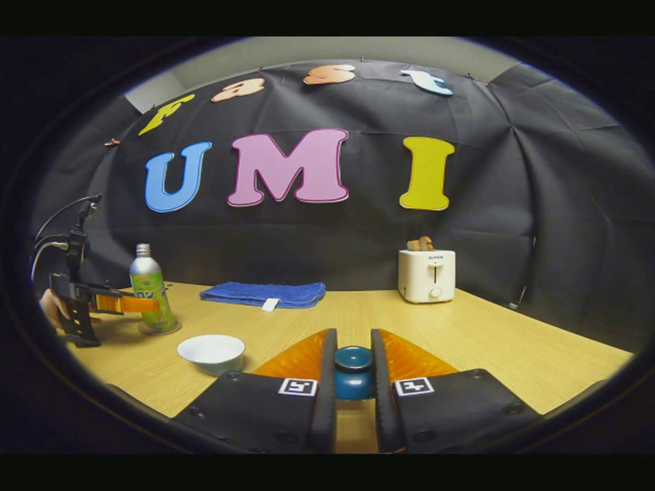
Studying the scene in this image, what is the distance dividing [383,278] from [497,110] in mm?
877

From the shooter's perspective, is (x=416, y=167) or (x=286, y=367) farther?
(x=416, y=167)

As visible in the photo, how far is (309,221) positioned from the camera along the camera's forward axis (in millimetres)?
641

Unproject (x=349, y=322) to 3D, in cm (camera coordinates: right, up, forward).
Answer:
(4.1, -17.3, 40.1)

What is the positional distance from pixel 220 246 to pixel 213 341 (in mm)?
510

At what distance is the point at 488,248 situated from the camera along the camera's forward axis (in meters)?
0.536

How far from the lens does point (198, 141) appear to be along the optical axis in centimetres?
60.6

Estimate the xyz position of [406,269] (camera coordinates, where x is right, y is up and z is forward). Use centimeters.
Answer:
(20.0, -6.7, 51.8)

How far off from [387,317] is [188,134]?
3.141ft

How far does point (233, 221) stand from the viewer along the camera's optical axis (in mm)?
653

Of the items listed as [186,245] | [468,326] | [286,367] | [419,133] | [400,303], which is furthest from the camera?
[186,245]

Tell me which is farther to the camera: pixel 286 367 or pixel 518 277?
pixel 518 277

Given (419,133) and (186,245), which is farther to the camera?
(186,245)

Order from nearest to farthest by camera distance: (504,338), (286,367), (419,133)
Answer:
1. (286,367)
2. (504,338)
3. (419,133)

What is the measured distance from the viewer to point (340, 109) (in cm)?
57.8

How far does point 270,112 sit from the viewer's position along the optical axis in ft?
1.938

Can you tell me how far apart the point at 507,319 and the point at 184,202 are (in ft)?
3.228

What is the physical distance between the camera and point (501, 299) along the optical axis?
540 mm

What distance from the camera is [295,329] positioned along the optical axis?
378mm

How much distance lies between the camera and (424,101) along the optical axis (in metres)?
0.544

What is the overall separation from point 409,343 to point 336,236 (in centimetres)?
54.5

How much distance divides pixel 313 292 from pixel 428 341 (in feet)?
1.248

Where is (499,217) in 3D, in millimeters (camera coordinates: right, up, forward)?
(531, 105, 519)
